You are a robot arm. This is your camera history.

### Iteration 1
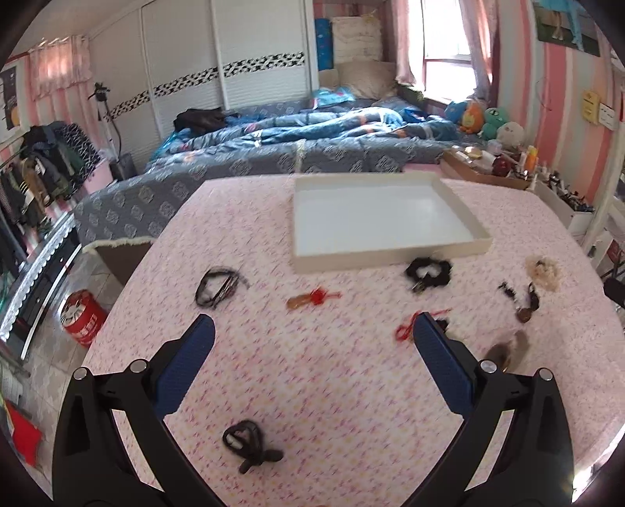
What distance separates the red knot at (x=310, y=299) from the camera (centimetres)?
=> 30.1
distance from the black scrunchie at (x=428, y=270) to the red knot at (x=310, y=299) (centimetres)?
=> 17.9
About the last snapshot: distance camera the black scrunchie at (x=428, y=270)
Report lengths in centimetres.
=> 32.8

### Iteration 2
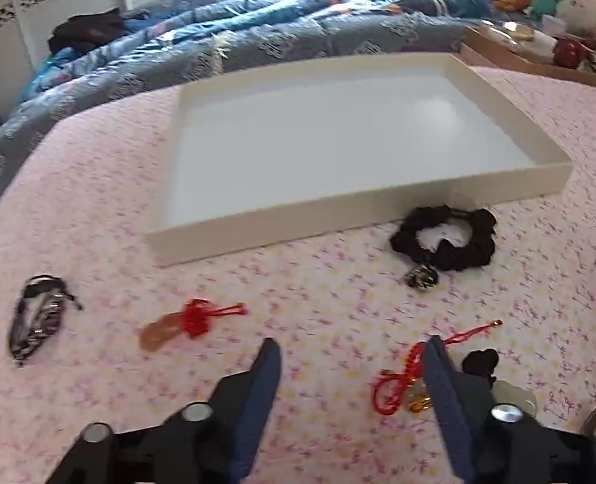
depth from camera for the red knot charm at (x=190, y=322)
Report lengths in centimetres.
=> 19.3
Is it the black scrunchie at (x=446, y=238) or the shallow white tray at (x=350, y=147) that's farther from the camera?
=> shallow white tray
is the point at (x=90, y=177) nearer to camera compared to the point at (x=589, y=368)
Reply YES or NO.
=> NO.
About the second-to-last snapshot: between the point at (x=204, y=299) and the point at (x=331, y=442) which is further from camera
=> point at (x=204, y=299)
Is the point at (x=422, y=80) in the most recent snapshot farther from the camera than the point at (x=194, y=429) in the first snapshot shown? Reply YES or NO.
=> YES.
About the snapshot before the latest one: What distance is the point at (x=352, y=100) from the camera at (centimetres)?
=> 203.1
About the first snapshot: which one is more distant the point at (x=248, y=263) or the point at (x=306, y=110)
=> point at (x=306, y=110)
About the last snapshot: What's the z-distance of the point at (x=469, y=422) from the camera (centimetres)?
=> 6.8
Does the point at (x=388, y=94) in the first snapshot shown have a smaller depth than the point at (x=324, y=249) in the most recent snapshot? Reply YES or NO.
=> NO.
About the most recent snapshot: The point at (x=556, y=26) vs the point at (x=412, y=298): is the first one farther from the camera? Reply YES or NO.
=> YES.
